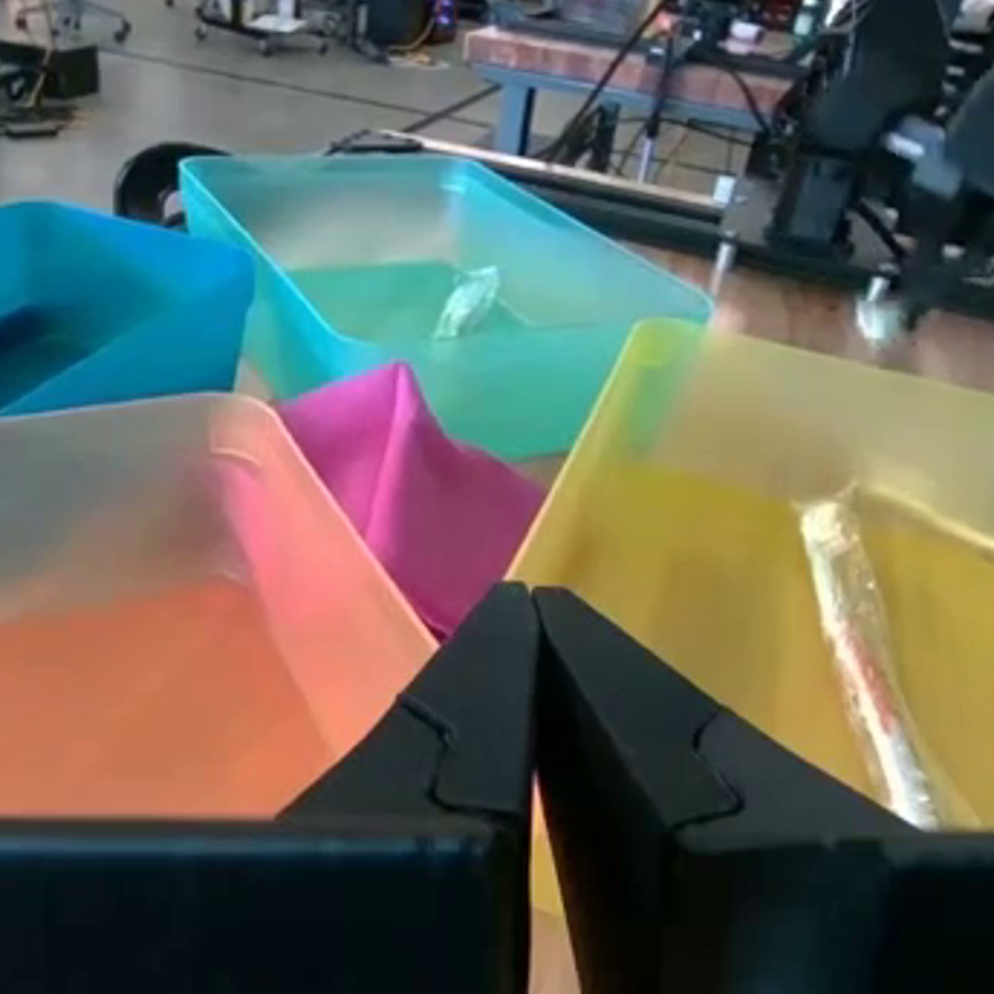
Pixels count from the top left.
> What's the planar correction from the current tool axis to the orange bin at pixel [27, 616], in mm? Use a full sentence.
In the gripper's frame, pointing the fingers straight at the orange bin at pixel [27, 616] calls for a shift of 157 millimetres to the left and 102 millimetres down.
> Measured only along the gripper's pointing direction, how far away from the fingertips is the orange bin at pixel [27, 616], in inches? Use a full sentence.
The approach depth from the fingertips to the orange bin at pixel [27, 616] is about 7.7 inches.
